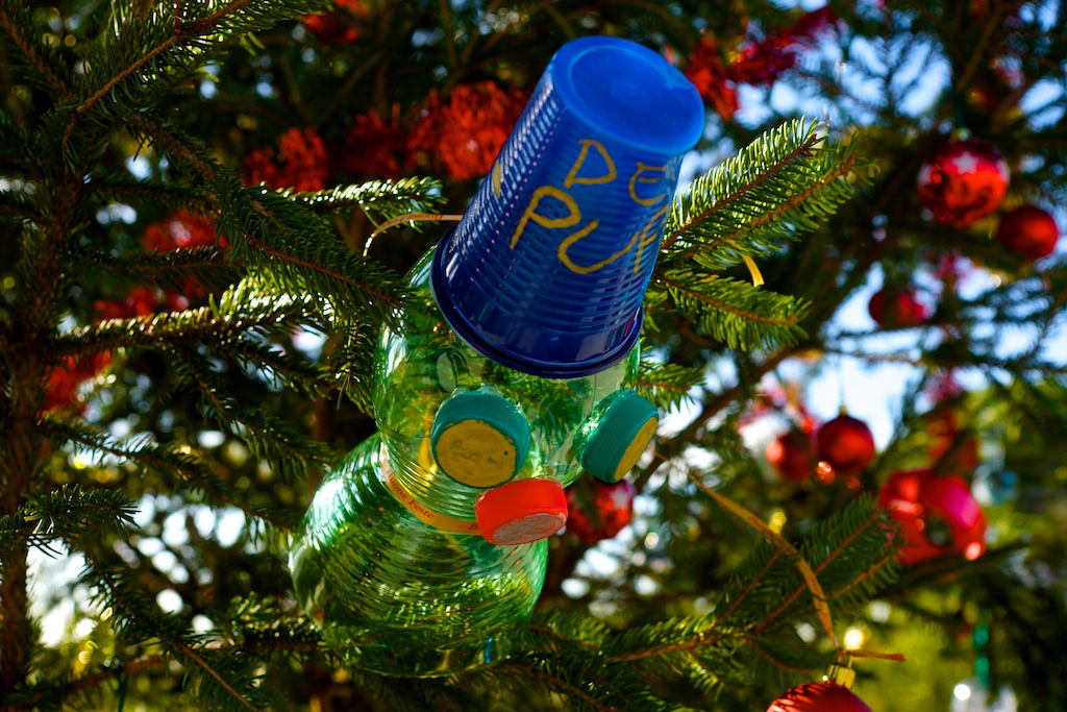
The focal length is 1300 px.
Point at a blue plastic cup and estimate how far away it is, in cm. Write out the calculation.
Pixel: (571, 214)
Endpoints: (503, 364), (645, 50)
Size in pixels = sqrt((645 - 503)**2 + (364 - 50)**2) = 345 px
True size ~ 9.9 cm
Distance from the camera = focal length * true size / size in pixels = 1300 * 9.9 / 345 = 37.3 cm
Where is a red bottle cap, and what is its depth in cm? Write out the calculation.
Pixel: (522, 512)
Endpoints: (478, 521), (566, 500)
Size in pixels = sqrt((566 - 478)**2 + (521 - 500)**2) = 90 px
True size ~ 2.8 cm
Distance from the camera = focal length * true size / size in pixels = 1300 * 2.8 / 90 = 40.4 cm
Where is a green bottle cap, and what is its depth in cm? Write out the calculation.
Pixel: (479, 439)
Endpoints: (435, 417), (525, 461)
Size in pixels = sqrt((525 - 435)**2 + (461 - 417)**2) = 100 px
True size ~ 3.0 cm
Distance from the camera = focal length * true size / size in pixels = 1300 * 3.0 / 100 = 39.0 cm
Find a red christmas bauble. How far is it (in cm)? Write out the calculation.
Pixel: (934, 516)
Endpoints: (886, 482), (984, 550)
Size in pixels = sqrt((984 - 886)**2 + (550 - 482)**2) = 119 px
True size ~ 7.7 cm
Distance from the camera = focal length * true size / size in pixels = 1300 * 7.7 / 119 = 84.1 cm
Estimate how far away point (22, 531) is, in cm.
40.0
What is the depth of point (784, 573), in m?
0.53
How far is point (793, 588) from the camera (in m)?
0.53
